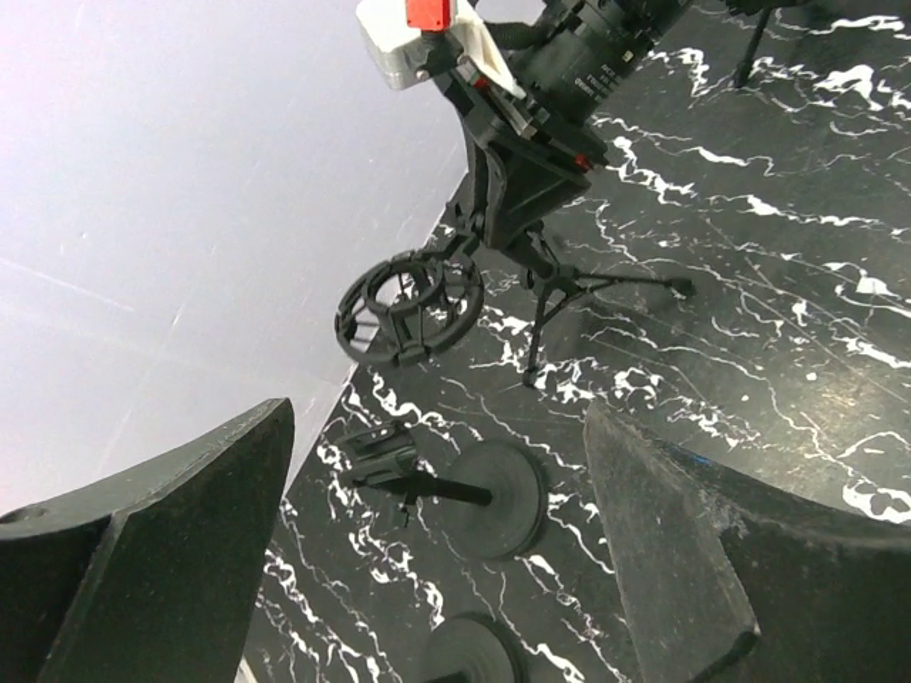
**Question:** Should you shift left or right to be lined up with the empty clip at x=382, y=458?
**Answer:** left

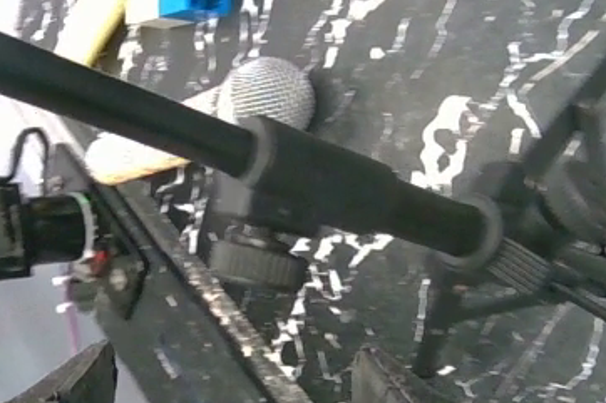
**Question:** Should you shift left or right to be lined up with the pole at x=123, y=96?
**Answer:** left

